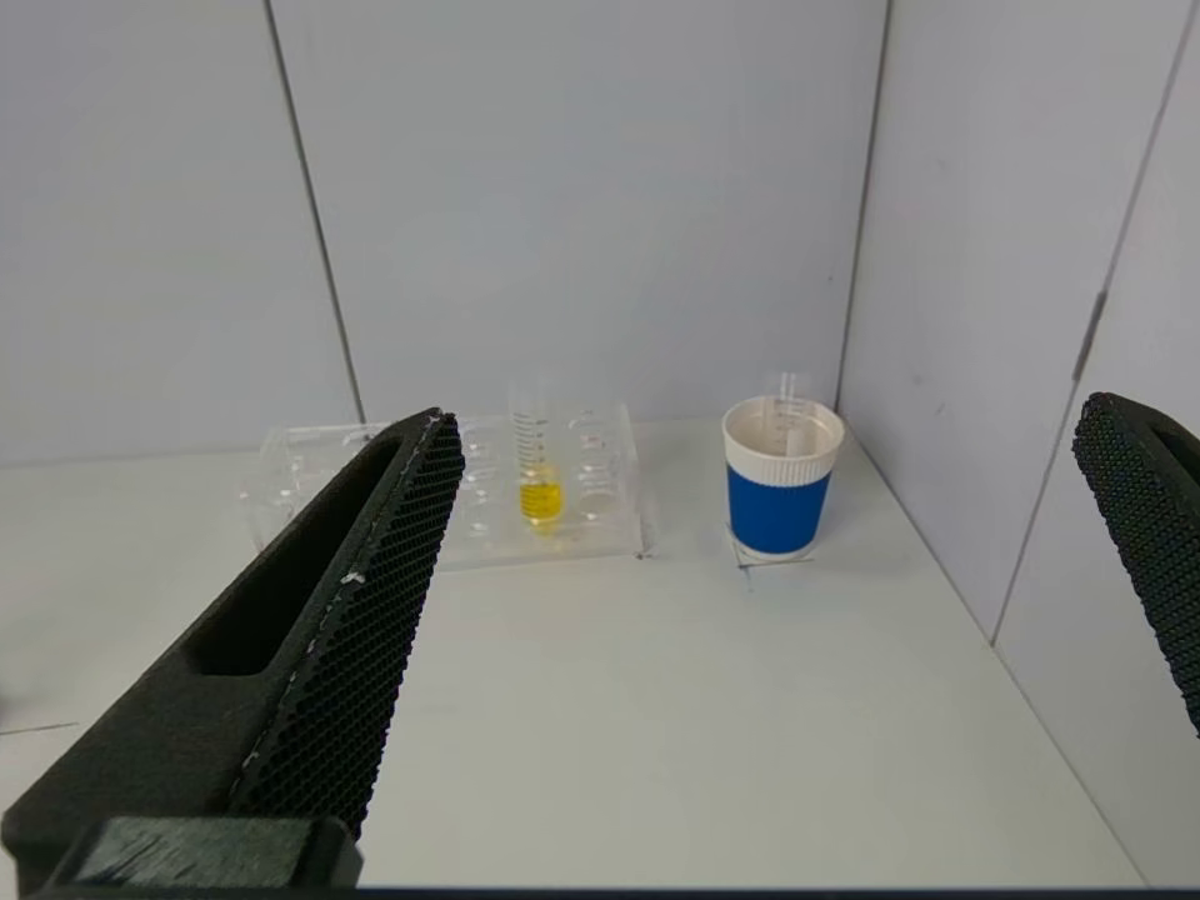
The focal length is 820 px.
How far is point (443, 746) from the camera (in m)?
0.410
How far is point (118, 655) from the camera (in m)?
0.453
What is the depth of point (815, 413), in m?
0.528
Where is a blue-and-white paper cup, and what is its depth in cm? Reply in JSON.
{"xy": [775, 483], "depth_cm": 49.3}
